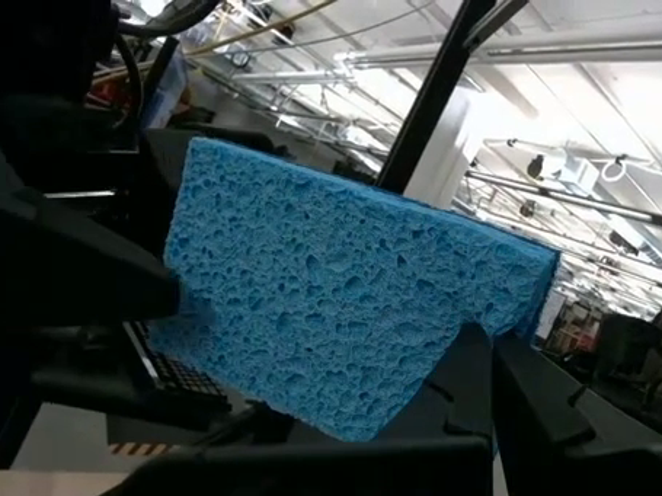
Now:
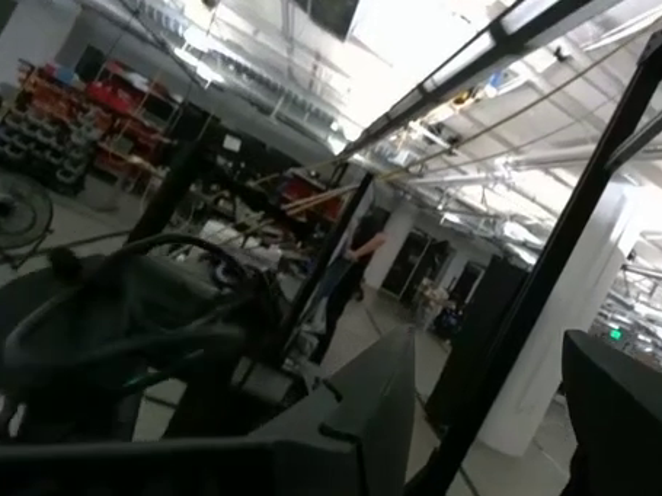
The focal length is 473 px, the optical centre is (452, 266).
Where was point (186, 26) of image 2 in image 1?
out of view
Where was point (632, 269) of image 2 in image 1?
[474, 176]
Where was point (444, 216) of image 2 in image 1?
[280, 118]
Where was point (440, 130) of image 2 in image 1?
[268, 14]
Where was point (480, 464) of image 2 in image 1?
hidden
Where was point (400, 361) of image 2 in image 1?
on the gripper
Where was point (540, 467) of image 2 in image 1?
hidden
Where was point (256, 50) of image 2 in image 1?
out of view
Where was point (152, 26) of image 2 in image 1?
out of view
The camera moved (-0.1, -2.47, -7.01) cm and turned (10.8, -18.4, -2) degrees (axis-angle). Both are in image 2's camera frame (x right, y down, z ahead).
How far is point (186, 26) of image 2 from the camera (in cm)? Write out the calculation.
In image 1: out of view, so can't triangulate
Depth by eye ≈ 468.4 cm
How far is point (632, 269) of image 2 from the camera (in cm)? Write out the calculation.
In image 1: (474, 176)
Lens distortion: small
Without the rotation = (474, 176) rotated by (-10.8, 18.4, 2) degrees = (634, 268)
Disparity in x = 634 - 632 = 2 px, too small to triangulate
Depth by eye ≈ 519.8 cm
